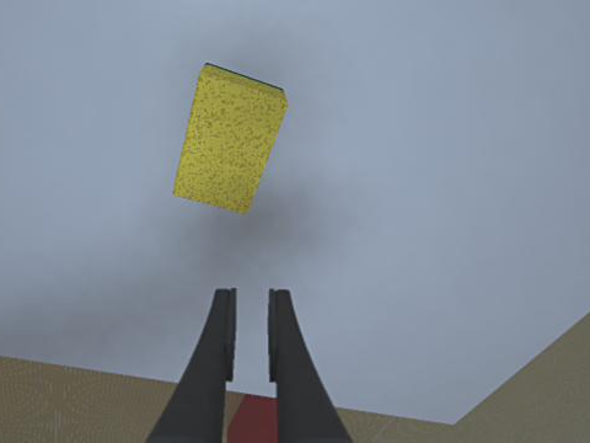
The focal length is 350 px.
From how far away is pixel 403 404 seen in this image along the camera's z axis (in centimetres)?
61.6

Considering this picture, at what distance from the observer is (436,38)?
11.72 inches

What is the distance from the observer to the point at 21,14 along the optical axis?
0.810 feet

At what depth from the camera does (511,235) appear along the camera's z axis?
0.426 metres

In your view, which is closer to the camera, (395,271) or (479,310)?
(395,271)

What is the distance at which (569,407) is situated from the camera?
1962 mm

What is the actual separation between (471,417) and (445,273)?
1916 millimetres

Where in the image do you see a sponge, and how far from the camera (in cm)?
(228, 138), 28.0 cm

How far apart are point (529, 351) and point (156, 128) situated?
0.598m

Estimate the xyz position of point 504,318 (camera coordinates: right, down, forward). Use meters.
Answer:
(0.280, 0.131, 0.509)

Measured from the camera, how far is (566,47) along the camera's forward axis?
0.315 meters

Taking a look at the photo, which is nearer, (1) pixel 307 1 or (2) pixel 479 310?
(1) pixel 307 1

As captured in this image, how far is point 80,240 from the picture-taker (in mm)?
364

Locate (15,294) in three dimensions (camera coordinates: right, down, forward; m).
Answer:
(-0.342, 0.089, 0.396)

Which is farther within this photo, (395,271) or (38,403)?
(38,403)

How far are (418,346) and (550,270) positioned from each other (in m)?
0.190

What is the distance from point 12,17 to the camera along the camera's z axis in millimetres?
247

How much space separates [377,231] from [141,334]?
33.4cm
